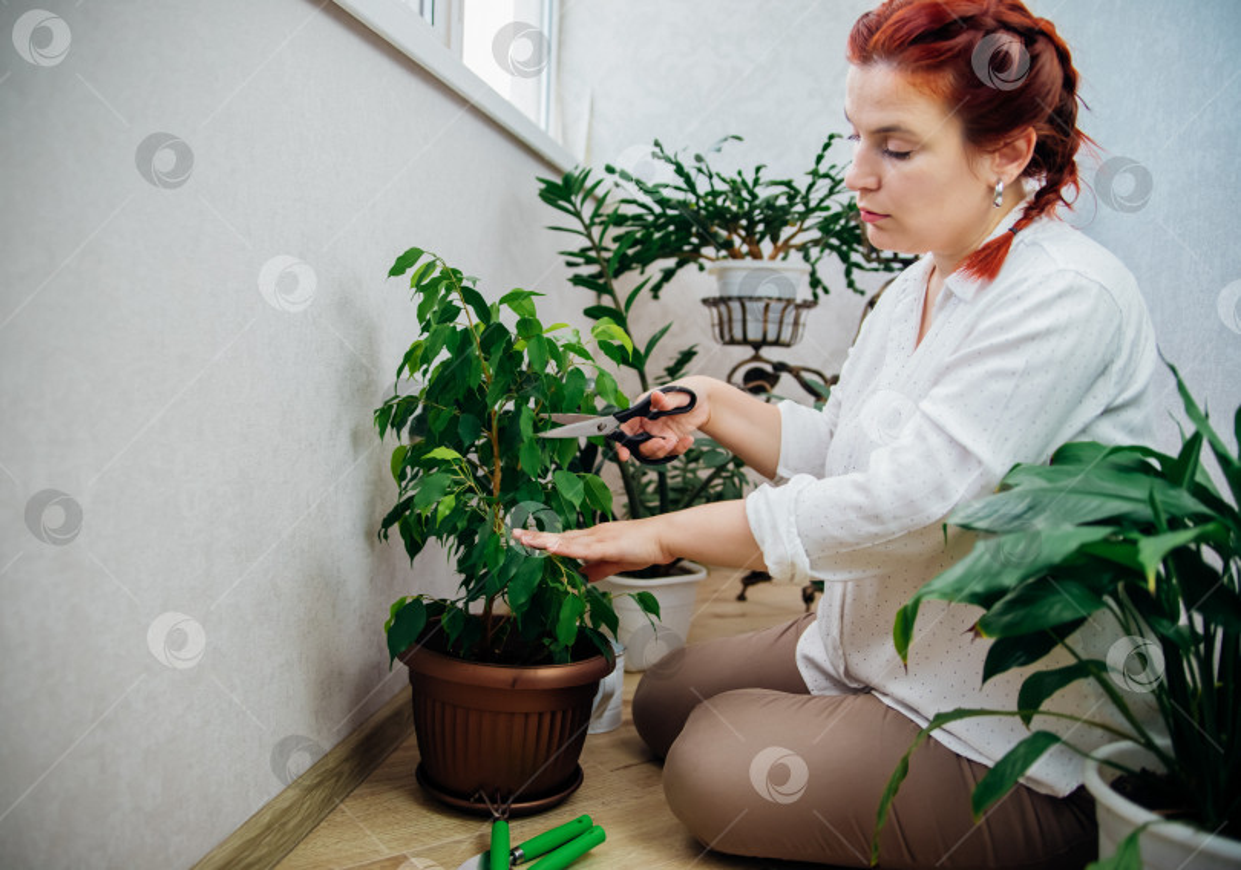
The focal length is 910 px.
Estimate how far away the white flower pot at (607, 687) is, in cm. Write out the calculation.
Edge pixels: (619, 643), (600, 734)
Real size ≈ 15.7 cm
Size in the image = √((619 − 600)² + (734 − 643)²) = 93 px
Distance = focal length × real size ÷ size in the image = 910 × 15.7 ÷ 93 = 153.6 cm
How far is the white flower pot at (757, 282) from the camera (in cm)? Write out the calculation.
Edge pixels: (710, 272), (807, 276)
Real size ≈ 23.8 cm
Size in the image = √((807 − 710)² + (276 − 272)²) = 97 px
Distance = focal length × real size ÷ size in the image = 910 × 23.8 ÷ 97 = 223.3 cm
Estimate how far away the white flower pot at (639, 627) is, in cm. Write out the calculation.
Edge pixels: (612, 605), (707, 575)
Real size ≈ 20.2 cm
Size in the image = √((707 − 612)² + (605 − 575)²) = 100 px
Distance = focal length × real size ÷ size in the image = 910 × 20.2 ÷ 100 = 183.8 cm
